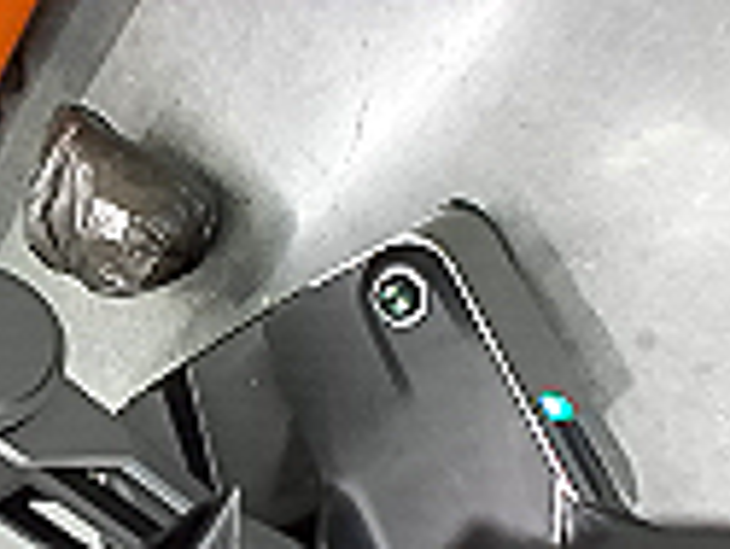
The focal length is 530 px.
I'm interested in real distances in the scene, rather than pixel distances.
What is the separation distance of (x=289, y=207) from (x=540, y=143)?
0.394 metres

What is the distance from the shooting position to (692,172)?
630mm

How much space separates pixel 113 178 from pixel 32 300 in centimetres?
44.3

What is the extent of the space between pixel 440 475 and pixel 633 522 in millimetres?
389

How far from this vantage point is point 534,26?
689 millimetres

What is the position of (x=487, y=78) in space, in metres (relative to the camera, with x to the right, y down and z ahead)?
(0.164, -0.263, 0.718)

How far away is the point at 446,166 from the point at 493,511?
0.465 meters

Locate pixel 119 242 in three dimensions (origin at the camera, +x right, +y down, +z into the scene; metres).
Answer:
(-0.354, -0.046, 0.739)

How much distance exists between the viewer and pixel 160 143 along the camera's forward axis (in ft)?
3.179

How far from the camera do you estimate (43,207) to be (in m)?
0.794

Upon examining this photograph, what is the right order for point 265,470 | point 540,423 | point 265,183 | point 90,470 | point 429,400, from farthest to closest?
point 265,183
point 265,470
point 429,400
point 540,423
point 90,470

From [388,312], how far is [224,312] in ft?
1.770

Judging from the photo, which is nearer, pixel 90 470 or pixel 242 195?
pixel 90 470

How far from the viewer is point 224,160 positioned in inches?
35.84

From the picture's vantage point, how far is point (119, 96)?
0.999 m

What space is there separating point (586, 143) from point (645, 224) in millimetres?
122

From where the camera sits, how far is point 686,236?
63.6 centimetres

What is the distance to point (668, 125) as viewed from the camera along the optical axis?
2.089 feet

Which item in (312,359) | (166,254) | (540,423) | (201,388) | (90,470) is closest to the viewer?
(90,470)

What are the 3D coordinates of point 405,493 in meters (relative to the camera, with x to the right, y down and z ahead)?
(0.037, 0.202, 0.486)

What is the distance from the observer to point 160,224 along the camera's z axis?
752 mm
